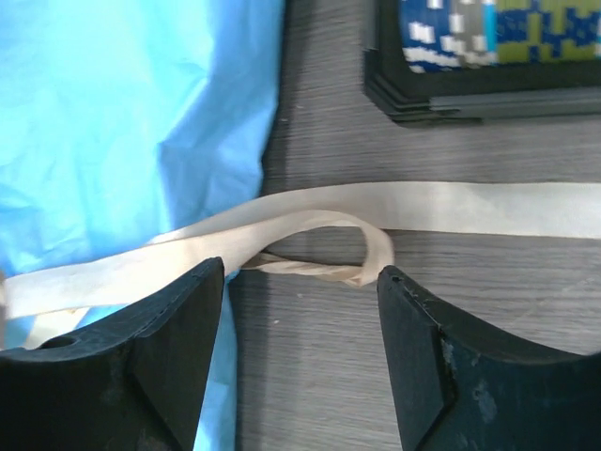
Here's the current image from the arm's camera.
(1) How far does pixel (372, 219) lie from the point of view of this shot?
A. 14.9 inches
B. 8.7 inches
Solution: B.
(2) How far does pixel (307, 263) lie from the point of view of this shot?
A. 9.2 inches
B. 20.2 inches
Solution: A.
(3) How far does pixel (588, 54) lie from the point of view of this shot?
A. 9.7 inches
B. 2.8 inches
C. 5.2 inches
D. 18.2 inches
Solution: C.
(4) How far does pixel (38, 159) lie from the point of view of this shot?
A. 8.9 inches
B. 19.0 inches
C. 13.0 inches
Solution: A.
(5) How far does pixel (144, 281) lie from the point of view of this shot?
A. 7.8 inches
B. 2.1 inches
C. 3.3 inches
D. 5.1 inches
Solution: A.
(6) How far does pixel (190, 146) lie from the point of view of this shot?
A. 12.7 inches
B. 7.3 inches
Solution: B.
